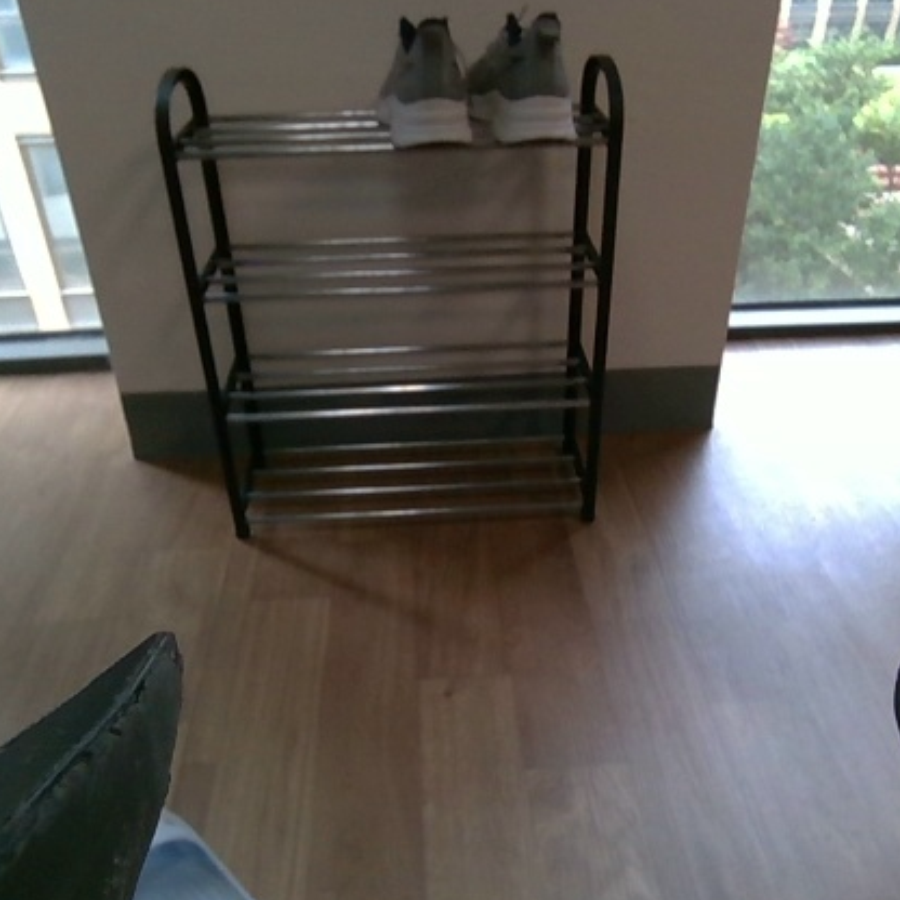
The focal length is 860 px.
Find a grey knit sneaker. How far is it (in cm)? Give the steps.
Position in the image: (422, 87)
Edges: (416, 26), (425, 144)
Apparent size = √((425 − 416)² + (144 − 26)²) = 118 px
Real size ≈ 11.9 cm
Distance from the camera = focal length × real size / apparent size = 860 × 11.9 / 118 = 86.7 cm
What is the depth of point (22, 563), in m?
1.019
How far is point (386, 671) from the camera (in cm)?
86.9
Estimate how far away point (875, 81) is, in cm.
144.0
